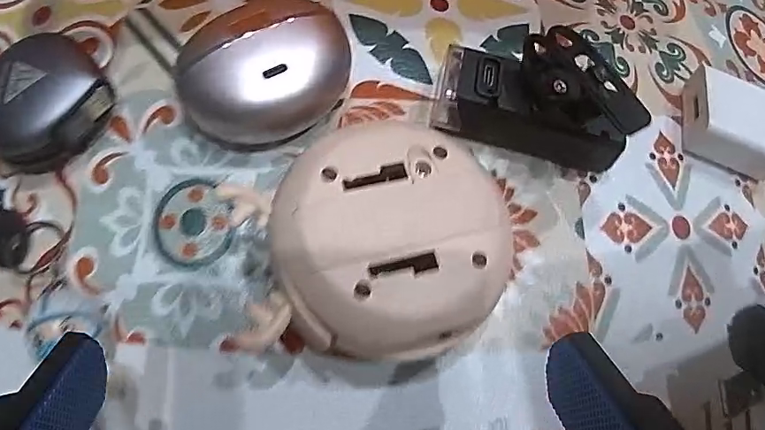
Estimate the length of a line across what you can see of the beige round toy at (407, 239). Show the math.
Physical span ≈ 6.7 cm
Opposite edges: (271, 252), (510, 230)
Span in pixels = √((510 - 271)² + (252 - 230)²) = 240 px
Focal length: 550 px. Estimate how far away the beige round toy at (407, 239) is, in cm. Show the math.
Distance = focal length · physical span / span in pixels = 550 · 6.7 / 240 = 15.4 cm
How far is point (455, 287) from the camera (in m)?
0.139
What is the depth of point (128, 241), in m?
0.180
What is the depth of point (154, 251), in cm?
17.9
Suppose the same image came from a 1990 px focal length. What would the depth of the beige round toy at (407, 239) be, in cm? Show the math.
Distance = focal length · physical span / span in pixels = 1990 · 6.7 / 240 = 55.6 cm
